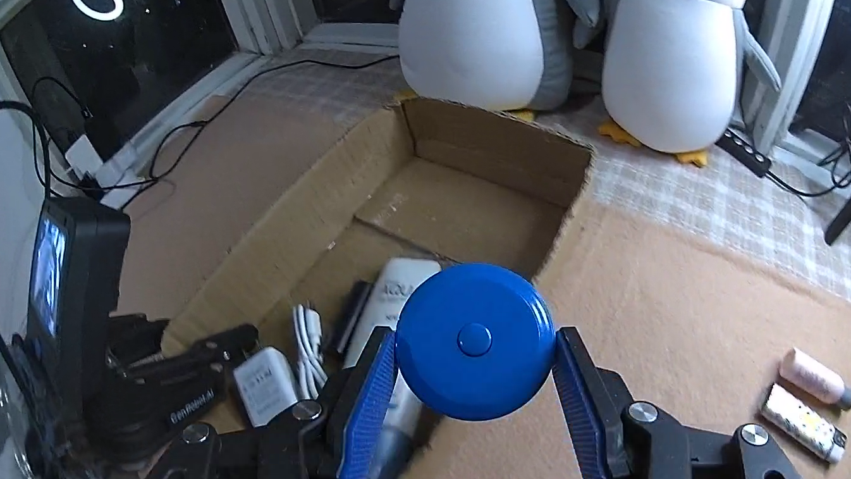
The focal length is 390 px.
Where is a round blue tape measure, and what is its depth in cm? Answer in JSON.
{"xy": [477, 333], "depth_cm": 11.3}
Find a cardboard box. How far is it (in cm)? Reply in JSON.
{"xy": [445, 182], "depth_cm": 30.6}
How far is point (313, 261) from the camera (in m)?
0.271
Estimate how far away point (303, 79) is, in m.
0.480
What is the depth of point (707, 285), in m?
0.234
